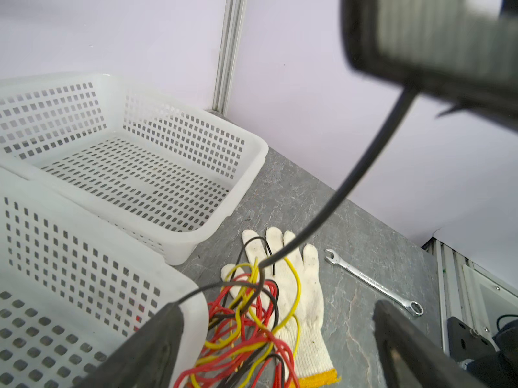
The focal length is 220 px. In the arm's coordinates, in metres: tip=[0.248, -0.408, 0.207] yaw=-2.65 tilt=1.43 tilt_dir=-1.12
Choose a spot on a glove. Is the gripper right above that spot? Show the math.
Glove: at (308, 302)
Going straight down, the gripper lands at: (271, 317)
Gap right in the picture ≈ 0.108 m
Gap up in the picture ≈ 0.119 m
Picture right, in the arm's axes = (cos(yaw), sin(yaw)) = (cos(-2.65), sin(-2.65)) = (-0.882, -0.472)
Picture up, in the arm's axes = (-sin(yaw), cos(yaw)) = (0.472, -0.882)
Move = gap right × picture right + gap up × picture up = 0.108 × (-0.882, -0.472) + 0.119 × (0.472, -0.882) = (-0.039, -0.156) m
Goal = tip + move = (0.248, -0.408) + (-0.039, -0.156) = (0.209, -0.564) m
Distance to move = √((-0.039)² + (-0.156)²) = 0.161 m
Lined up (within 0.02 m)? 0.161 ≥ 0.02, so no
